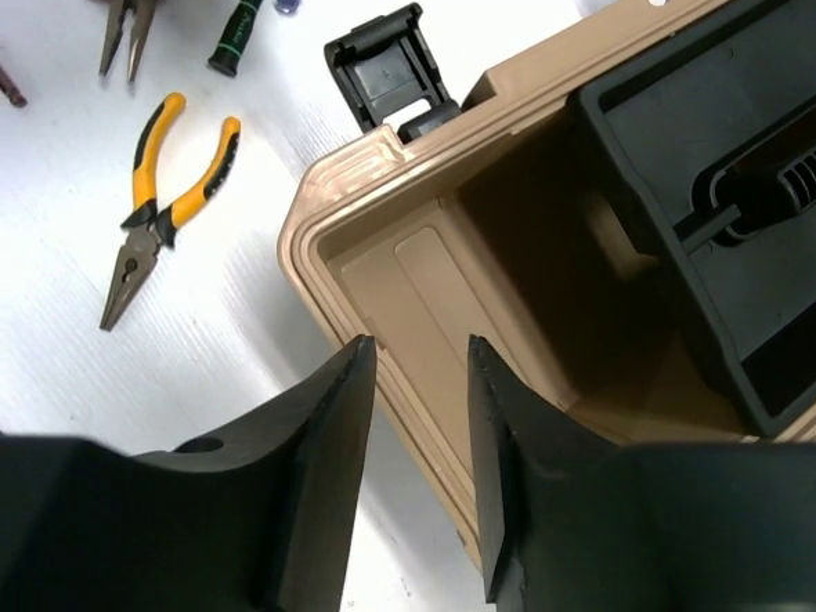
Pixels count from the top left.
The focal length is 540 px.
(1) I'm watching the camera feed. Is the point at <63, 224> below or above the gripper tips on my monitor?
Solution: The point at <63, 224> appears above the gripper tips in the camera image.
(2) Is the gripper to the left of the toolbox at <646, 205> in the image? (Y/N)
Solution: Y.
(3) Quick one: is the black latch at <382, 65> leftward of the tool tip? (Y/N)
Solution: Y.
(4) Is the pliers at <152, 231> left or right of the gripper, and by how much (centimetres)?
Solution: Roughly 18.7 cm left for the pliers at <152, 231>.
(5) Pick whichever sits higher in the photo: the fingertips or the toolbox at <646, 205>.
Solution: The toolbox at <646, 205> is higher in the photo.
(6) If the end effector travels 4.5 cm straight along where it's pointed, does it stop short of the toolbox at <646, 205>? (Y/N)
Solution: Y.
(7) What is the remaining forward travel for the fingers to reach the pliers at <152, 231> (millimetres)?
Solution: Looks like 172 mm.
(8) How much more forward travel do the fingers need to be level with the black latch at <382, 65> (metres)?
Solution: The black latch at <382, 65> is 0.175 m ahead.
